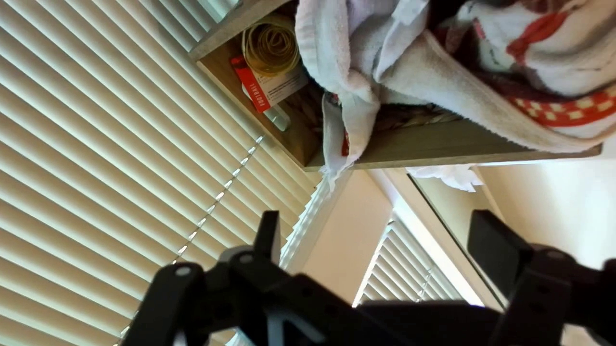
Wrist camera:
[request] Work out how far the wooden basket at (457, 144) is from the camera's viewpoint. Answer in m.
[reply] 0.308
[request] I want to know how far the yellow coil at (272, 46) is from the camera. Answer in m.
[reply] 0.382
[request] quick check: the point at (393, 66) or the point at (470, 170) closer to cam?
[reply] point at (393, 66)
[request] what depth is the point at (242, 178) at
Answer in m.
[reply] 0.465
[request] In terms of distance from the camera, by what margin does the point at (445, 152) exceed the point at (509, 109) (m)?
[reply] 0.073
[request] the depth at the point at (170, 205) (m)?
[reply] 0.405
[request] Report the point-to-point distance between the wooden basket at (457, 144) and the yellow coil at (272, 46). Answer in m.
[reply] 0.217
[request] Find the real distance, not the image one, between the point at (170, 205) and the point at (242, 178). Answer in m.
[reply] 0.098
